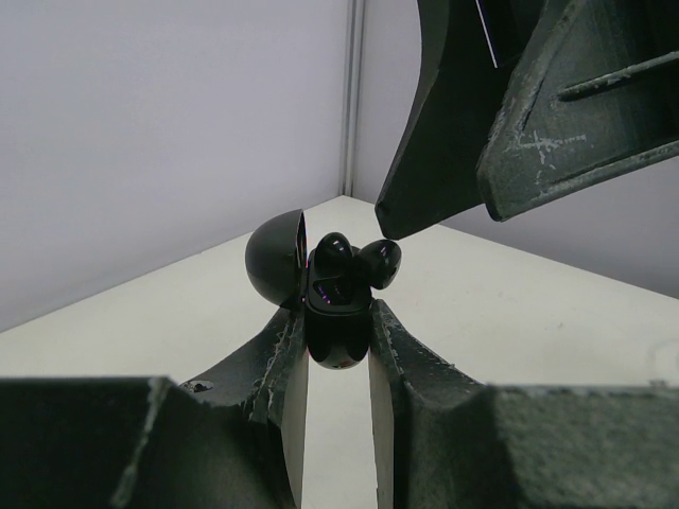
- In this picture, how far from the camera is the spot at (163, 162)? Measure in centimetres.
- Estimated at 62.7cm.
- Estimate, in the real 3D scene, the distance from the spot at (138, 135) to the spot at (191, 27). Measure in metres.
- Just about 0.174m.
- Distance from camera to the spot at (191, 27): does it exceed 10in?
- yes
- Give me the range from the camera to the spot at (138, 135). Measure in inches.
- It's roughly 23.0in from the lens.
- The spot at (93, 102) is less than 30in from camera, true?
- yes
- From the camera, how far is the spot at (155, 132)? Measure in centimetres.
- The spot at (155, 132) sits about 60.1cm away.
